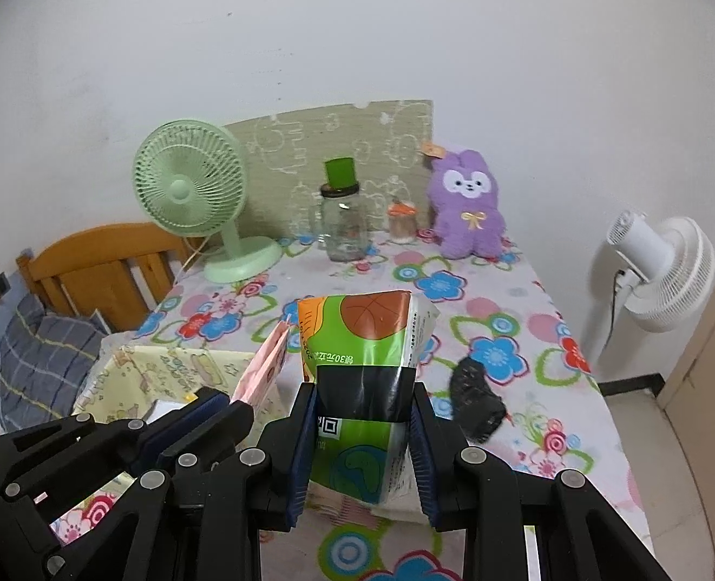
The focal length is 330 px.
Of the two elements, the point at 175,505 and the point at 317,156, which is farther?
the point at 317,156

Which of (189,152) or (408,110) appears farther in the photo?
(408,110)

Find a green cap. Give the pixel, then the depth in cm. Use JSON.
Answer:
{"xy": [341, 174], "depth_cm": 53.7}

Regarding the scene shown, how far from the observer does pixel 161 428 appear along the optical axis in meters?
0.105

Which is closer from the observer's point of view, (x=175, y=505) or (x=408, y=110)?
(x=175, y=505)

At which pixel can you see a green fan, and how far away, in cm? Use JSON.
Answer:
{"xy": [190, 193], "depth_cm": 46.4}

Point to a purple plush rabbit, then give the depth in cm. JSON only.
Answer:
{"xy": [467, 203], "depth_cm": 55.6}

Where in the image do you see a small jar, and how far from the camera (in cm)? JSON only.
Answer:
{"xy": [402, 220], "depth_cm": 62.0}

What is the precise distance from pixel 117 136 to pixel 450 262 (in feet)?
2.748

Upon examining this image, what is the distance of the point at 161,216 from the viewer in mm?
494

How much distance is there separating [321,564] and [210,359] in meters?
0.213

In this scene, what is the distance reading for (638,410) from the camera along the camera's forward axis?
90.8cm

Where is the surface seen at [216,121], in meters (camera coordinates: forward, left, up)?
(0.606, 0.301, 0.366)

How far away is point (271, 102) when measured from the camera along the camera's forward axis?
585 mm

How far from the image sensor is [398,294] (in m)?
0.108

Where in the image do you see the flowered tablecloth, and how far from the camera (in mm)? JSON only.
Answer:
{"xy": [526, 317], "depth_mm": 429}

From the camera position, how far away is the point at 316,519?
0.781ft

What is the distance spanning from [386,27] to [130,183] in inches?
27.42

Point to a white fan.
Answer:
(662, 274)

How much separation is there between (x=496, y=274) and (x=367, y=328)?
1.577 feet

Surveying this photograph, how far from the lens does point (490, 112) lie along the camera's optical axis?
56.3 cm

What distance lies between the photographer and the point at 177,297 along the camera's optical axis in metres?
0.584

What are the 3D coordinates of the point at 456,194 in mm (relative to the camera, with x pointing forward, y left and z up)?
(563, -176, 173)
